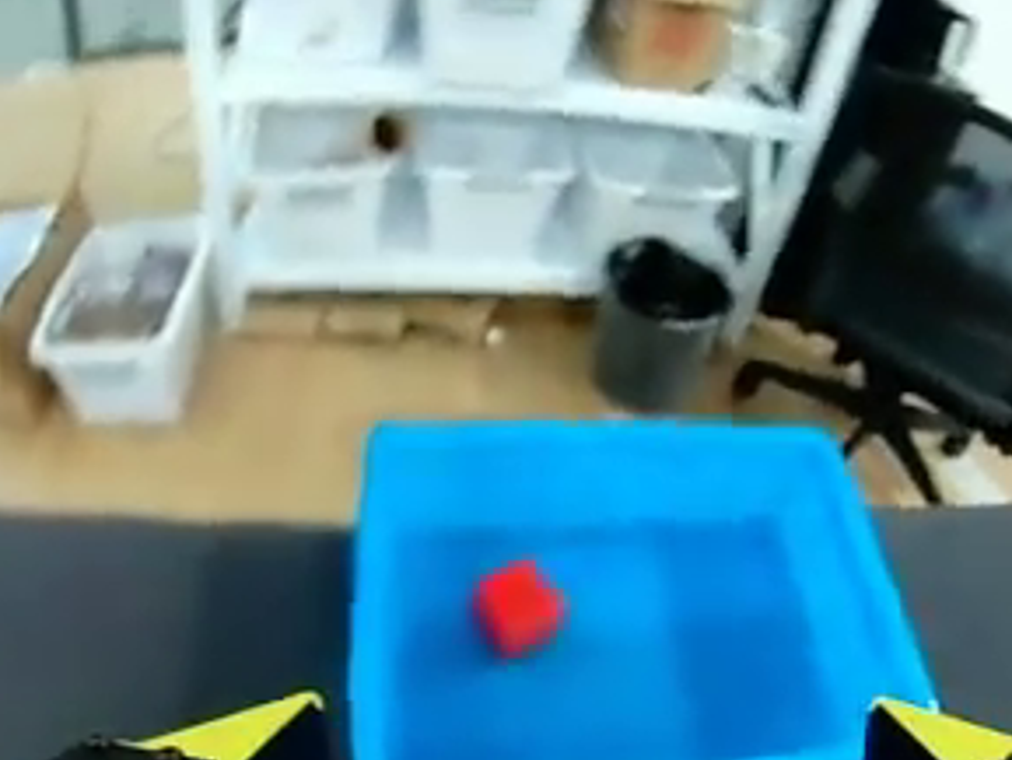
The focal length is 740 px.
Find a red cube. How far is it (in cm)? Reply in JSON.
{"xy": [520, 611], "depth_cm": 31.4}
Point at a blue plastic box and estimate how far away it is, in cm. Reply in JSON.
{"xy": [730, 639], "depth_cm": 35.8}
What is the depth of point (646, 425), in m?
0.346
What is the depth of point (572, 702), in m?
0.321
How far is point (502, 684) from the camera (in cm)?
32.0
